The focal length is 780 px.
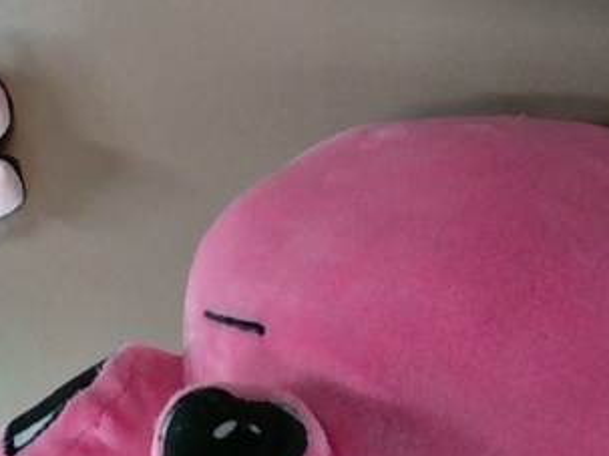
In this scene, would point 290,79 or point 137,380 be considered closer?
point 137,380

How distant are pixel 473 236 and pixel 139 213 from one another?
0.290 metres

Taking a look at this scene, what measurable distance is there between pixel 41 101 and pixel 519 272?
1.216 ft

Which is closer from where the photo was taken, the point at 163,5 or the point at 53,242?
the point at 163,5

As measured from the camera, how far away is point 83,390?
18.1cm

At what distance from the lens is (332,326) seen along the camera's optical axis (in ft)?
0.583

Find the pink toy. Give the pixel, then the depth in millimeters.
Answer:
(513, 376), 167 millimeters

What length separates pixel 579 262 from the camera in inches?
6.87

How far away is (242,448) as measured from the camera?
139 mm

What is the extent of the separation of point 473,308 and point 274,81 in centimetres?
19.4

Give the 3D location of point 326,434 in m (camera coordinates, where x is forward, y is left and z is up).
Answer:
(0.167, -0.005, -0.045)

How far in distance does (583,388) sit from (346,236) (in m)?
0.064

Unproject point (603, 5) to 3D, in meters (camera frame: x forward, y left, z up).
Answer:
(0.242, -0.091, 0.068)

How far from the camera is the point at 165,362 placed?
7.55 inches

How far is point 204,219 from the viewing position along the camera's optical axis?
403 mm

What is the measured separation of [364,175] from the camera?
210mm

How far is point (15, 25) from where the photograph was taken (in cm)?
46.2

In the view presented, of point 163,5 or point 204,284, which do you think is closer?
point 204,284
